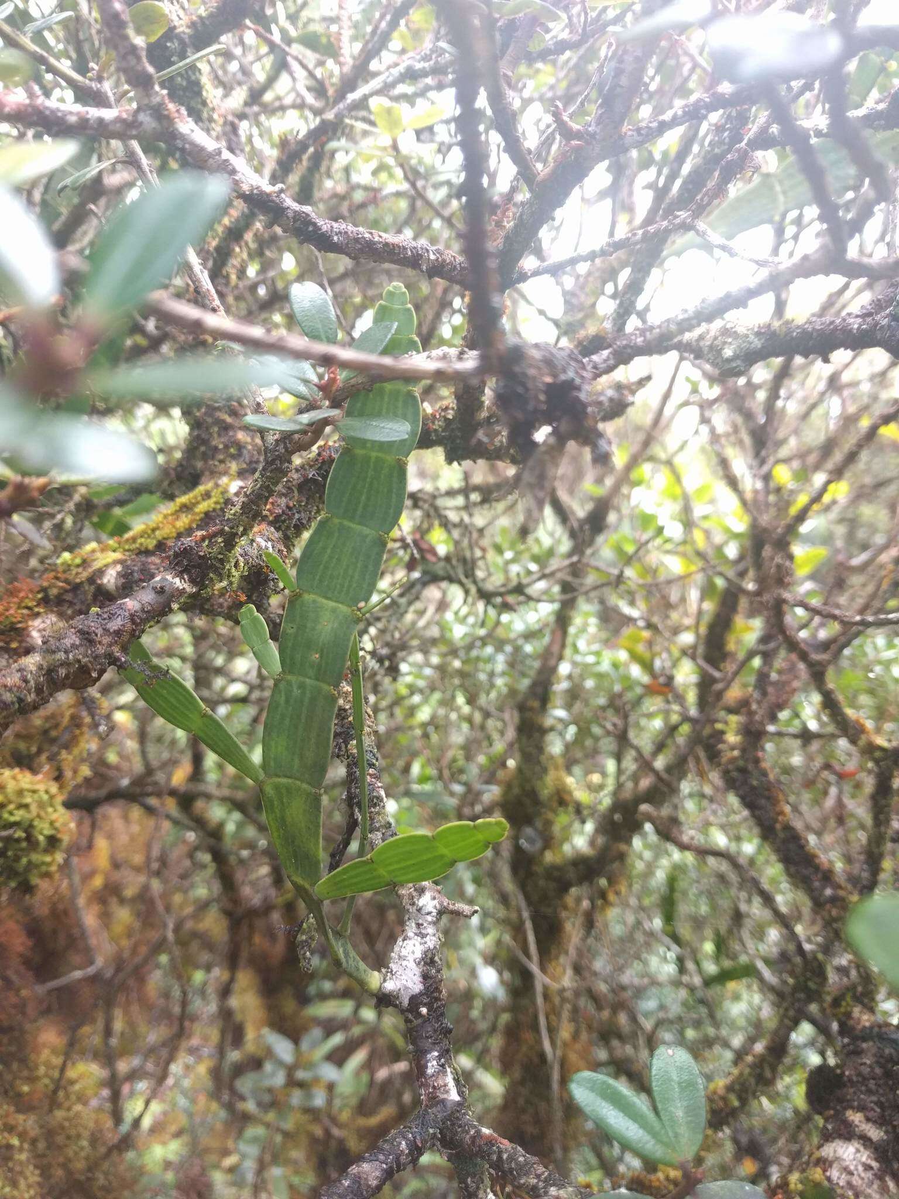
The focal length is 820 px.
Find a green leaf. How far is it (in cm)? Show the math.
Pixel: (185, 378)
Edge pixels: (89, 385), (283, 368)
Size in the image = sqrt((283 - 89)^2 + (385 - 368)^2) = 195 px
Actual size: about 4.3 cm
Depth = focal length * actual size / size in the image = 820 * 4.3 / 195 = 18.1 cm
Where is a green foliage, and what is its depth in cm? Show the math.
Pixel: (414, 857)
Edge pixels: (315, 891), (507, 826)
Size in the image = sqrt((507 - 315)^2 + (891 - 826)^2) = 203 px
Actual size: about 6.4 cm
Depth = focal length * actual size / size in the image = 820 * 6.4 / 203 = 25.9 cm
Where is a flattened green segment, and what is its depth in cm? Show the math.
Pixel: (187, 712)
Edge pixels: (129, 655), (260, 778)
Size in the image = sqrt((260 - 129)^2 + (778 - 655)^2) = 180 px
Actual size: about 6.4 cm
Depth = focal length * actual size / size in the image = 820 * 6.4 / 180 = 29.2 cm
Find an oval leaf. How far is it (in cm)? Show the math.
Pixel: (151, 240)
Edge pixels: (86, 309), (211, 175)
Size in the image = sqrt((211 - 86)^2 + (309 - 175)^2) = 183 px
Actual size: about 4.2 cm
Depth = focal length * actual size / size in the image = 820 * 4.2 / 183 = 18.8 cm
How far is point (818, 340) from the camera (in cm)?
35.6
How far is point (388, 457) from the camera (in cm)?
28.6
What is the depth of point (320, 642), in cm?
28.4
